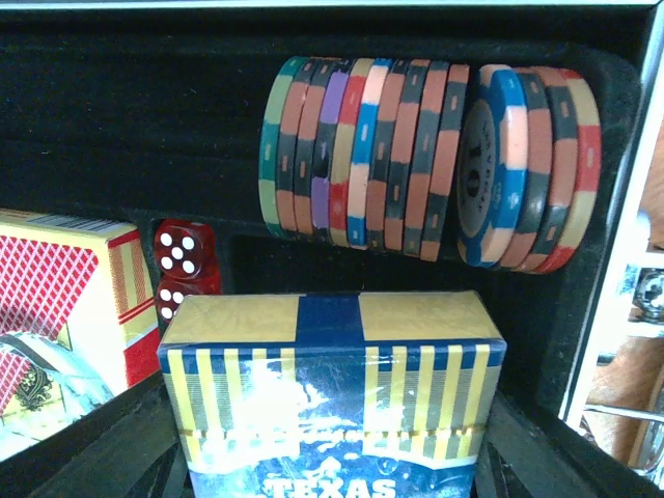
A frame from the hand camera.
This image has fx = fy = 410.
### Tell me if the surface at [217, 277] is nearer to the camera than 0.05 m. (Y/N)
N

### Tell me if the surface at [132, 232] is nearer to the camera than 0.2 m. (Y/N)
Y

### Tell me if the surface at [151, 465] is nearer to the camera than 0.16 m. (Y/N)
Y

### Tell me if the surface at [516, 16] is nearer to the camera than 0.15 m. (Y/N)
Y

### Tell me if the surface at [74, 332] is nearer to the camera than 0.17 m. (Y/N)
Y

